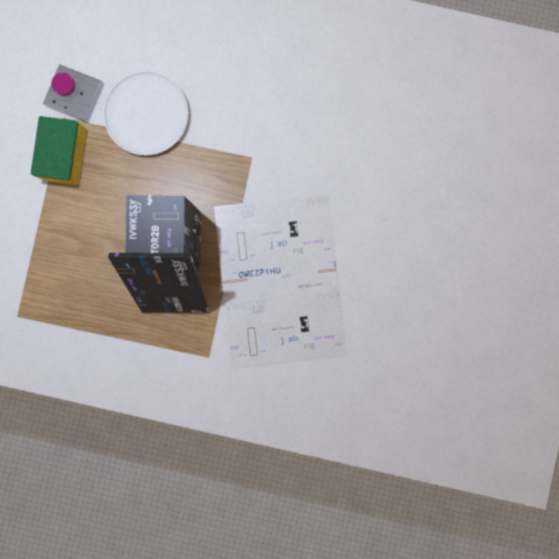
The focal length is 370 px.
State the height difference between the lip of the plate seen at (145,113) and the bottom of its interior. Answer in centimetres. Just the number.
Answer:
0.9
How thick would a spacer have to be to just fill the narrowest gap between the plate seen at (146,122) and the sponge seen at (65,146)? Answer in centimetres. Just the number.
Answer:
3.8
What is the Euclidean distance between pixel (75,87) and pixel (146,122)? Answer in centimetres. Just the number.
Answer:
13.9
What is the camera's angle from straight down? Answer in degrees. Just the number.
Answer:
1
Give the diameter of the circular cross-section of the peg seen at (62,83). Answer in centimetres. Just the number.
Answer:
4.0
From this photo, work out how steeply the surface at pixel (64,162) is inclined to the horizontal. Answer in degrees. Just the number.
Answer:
0
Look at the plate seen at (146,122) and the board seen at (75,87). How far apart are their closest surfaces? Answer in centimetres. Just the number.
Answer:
2.1
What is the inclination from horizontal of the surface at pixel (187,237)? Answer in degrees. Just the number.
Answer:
88
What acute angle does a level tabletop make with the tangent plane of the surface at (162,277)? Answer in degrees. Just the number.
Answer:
57
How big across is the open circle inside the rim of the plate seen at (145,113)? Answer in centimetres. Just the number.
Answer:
15.0
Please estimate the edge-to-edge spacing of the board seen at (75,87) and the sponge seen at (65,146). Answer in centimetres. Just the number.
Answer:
1.0
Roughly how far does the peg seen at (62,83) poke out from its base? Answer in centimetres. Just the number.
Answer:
0.8
